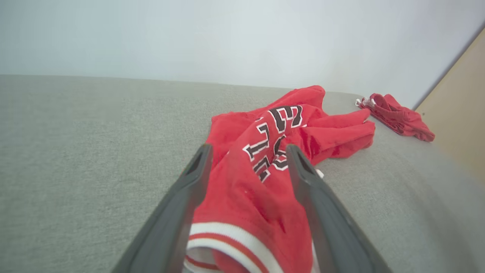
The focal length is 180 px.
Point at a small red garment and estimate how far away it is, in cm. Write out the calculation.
Pixel: (396, 116)
Edge pixels: (369, 98), (433, 139)
Size in the image = sqrt((433 - 369)^2 + (139 - 98)^2) = 76 px
True size: about 19.3 cm
Distance from the camera = focal length * true size / size in the image = 180 * 19.3 / 76 = 45.7 cm
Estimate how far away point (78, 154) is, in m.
0.180
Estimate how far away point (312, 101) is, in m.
0.326
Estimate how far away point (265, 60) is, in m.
0.593
